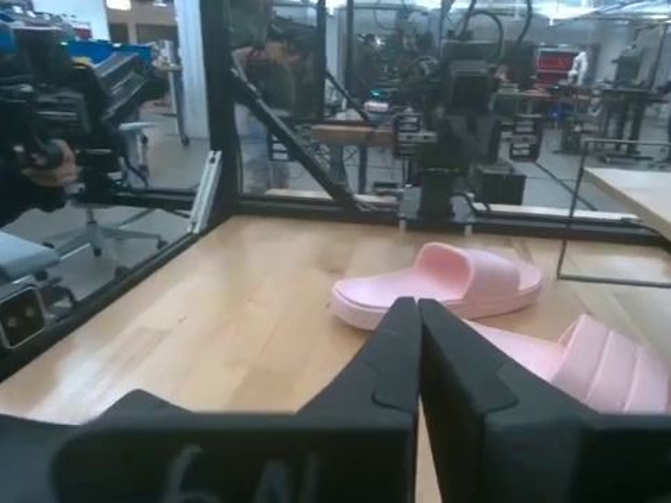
Is point (661, 355) nearer the camera than point (438, 180), or is it the reverse?
Answer: Point (661, 355).
Find the depth of point (174, 264). Round it.
Answer: 62 cm.
depth from camera for point (652, 204)
Round it.
Answer: 37 cm.
Distance of point (83, 386) from the lens? Round it.
Answer: 39 cm.
Which is nearest the camera out of point (253, 106) and point (4, 461)?
Answer: Point (4, 461).
